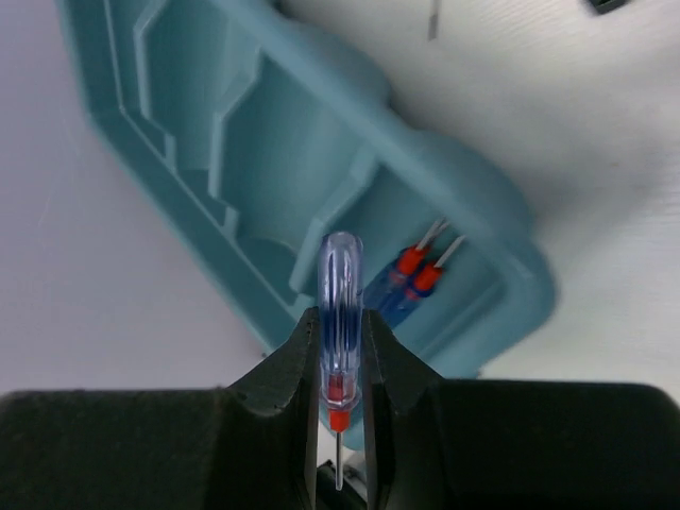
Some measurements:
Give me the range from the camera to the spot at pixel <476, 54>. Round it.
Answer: I'd estimate 9 inches.
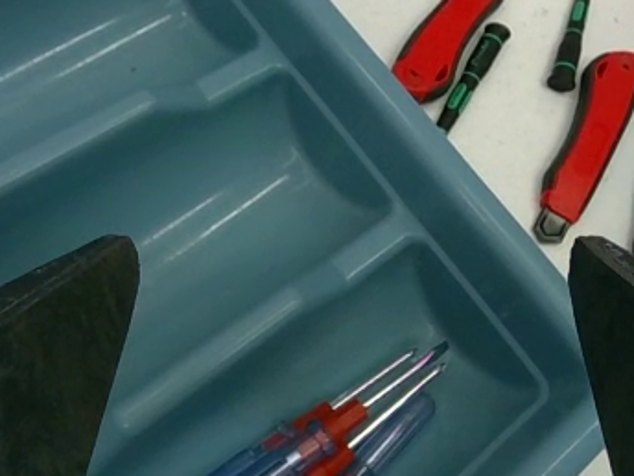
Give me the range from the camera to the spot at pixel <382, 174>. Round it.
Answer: I'd estimate 15 inches.
